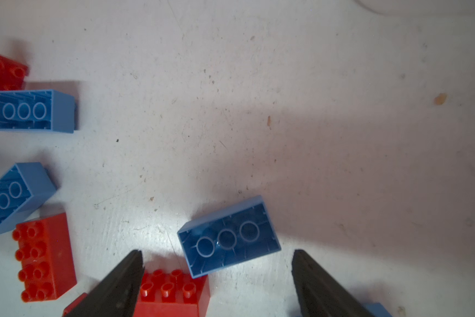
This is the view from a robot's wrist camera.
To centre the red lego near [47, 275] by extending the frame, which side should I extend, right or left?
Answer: Left
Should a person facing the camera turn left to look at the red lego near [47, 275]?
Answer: No
